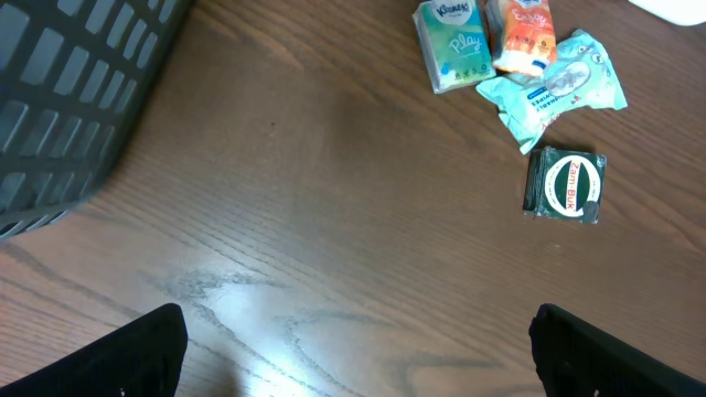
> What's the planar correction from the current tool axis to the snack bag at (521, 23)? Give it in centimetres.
To line the gripper up with the snack bag at (521, 23) in its own frame, it should move 13.4 cm to the right and 7.3 cm up.
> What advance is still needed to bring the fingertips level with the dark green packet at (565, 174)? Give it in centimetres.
Around 22.9 cm to go.
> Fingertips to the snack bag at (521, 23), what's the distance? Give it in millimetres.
294 mm, roughly.
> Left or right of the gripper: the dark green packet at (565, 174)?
It's right for the dark green packet at (565, 174).
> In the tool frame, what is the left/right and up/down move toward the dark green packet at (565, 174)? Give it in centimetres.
You'd move 19.0 cm to the right and 5.0 cm down.
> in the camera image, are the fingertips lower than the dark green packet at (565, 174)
Yes.
